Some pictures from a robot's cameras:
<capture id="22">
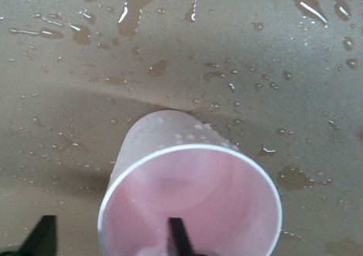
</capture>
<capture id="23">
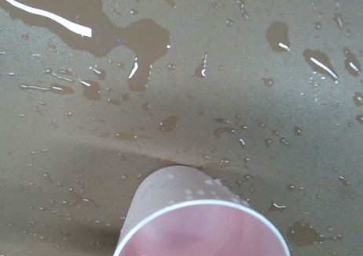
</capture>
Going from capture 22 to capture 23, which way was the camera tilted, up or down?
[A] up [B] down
A

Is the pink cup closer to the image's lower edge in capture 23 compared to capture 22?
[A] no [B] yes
B

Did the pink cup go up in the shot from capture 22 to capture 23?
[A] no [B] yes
A

